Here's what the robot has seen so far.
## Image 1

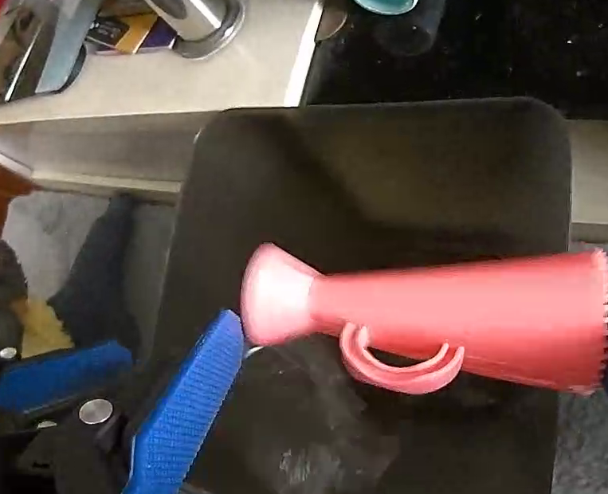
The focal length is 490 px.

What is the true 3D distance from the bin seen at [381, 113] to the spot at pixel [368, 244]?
roughly 6.2 cm

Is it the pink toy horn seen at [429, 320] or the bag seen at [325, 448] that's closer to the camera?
The pink toy horn is nearer.

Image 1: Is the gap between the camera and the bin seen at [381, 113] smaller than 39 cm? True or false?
true

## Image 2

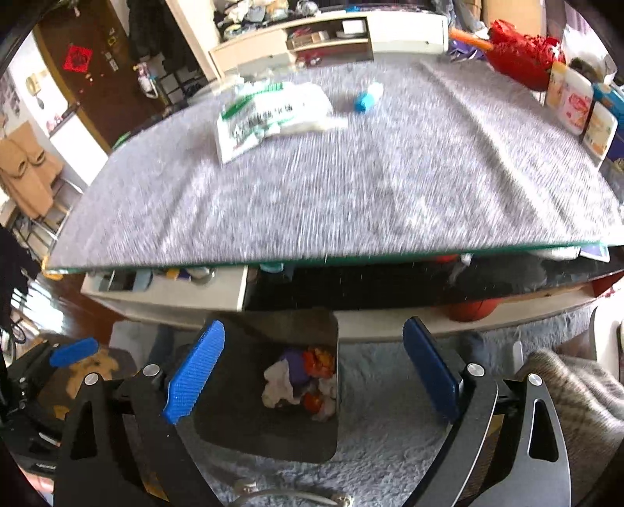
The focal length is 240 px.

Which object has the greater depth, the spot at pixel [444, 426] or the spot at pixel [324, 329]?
I think the spot at pixel [444, 426].

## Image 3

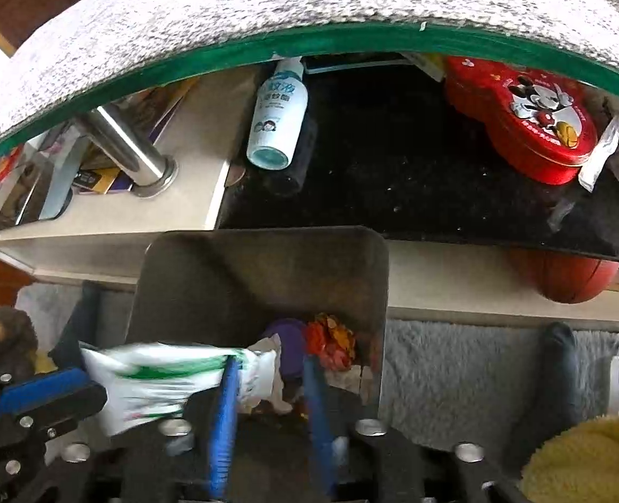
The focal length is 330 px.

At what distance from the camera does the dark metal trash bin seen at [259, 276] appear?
It's roughly 32.2 cm from the lens.

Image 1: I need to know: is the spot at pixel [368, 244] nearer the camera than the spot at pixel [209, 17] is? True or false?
true

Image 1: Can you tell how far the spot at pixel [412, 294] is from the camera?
It's about 11.0 cm away.

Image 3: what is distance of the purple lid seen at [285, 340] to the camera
38.2 cm.

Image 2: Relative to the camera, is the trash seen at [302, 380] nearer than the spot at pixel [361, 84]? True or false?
false

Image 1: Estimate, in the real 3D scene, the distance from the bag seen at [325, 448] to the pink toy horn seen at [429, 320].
Approximately 11.3 cm.

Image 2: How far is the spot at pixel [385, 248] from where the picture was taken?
Roughly 13.5 cm from the viewpoint.

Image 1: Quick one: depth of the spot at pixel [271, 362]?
Somewhere near 21.4 cm.

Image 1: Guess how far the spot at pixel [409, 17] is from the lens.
The camera is 24.0 cm from the spot at pixel [409, 17].

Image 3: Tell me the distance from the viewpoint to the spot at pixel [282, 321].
Roughly 39.4 cm from the viewpoint.

